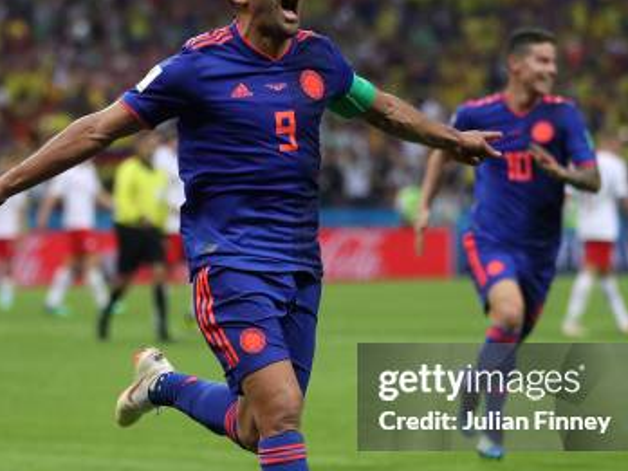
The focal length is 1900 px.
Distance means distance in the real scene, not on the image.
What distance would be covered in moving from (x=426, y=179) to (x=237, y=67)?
532cm

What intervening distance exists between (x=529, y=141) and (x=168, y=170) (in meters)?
11.9

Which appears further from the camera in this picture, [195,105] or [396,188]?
[396,188]

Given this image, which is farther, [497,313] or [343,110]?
[497,313]

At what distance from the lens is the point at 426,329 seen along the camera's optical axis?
23300mm

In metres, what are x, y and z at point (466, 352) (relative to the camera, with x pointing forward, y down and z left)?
(13.10, 0.81, -1.05)

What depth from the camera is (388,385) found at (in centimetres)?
954

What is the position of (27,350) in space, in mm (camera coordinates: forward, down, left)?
(20353, 1245, 3085)

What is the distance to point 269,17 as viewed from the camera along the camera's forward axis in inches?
269

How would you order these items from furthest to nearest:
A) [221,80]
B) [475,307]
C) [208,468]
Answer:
[475,307] > [208,468] > [221,80]

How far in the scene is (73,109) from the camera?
119ft

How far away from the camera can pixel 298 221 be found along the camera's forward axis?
6972 mm

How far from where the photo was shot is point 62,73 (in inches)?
1469

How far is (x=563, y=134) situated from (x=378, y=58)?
2913 centimetres

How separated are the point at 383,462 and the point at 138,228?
36.9 ft

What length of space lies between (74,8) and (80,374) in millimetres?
22538

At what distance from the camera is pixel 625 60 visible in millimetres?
42483

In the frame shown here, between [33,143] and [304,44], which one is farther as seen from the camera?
[33,143]

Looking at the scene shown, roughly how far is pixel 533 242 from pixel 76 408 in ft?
15.2

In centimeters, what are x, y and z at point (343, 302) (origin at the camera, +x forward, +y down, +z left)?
(2945, 104, -46)

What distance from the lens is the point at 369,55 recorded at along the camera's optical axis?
40.6m

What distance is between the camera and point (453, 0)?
4230 cm

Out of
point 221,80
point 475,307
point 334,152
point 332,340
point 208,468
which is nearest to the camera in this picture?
point 221,80
